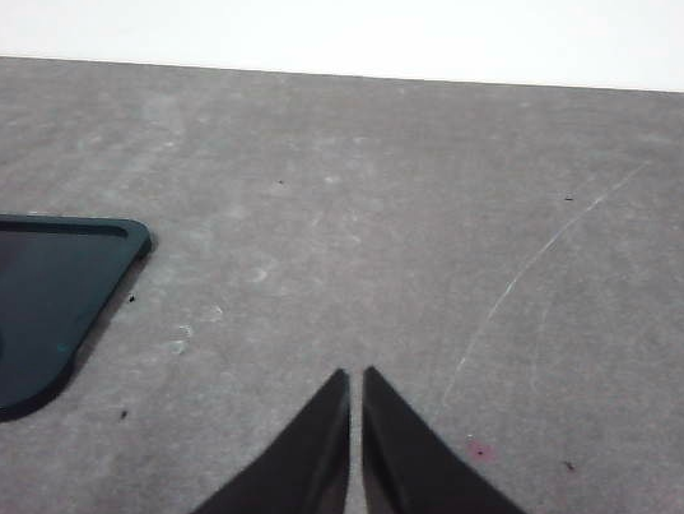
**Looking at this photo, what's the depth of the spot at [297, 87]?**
64.8 centimeters.

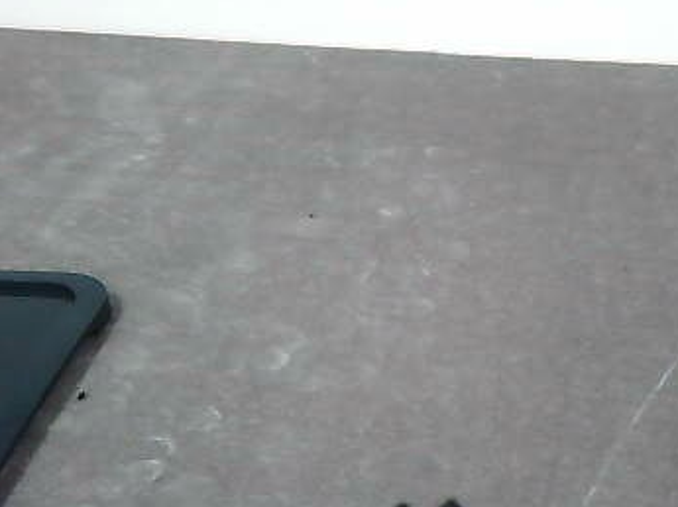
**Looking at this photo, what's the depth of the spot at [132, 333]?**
36.9 centimeters.

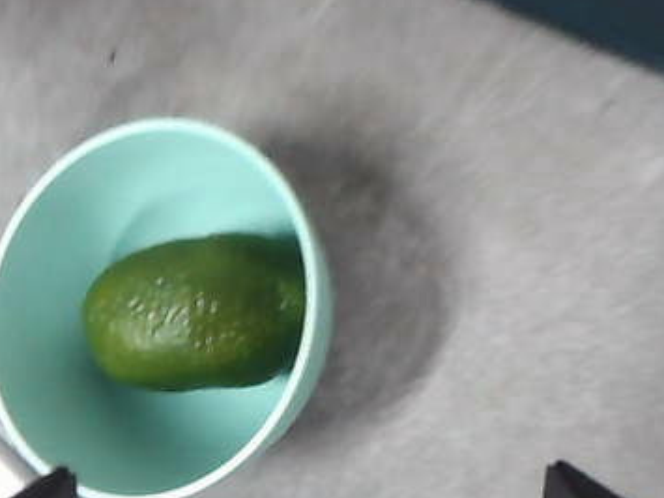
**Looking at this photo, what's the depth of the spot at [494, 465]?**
26.2 centimeters.

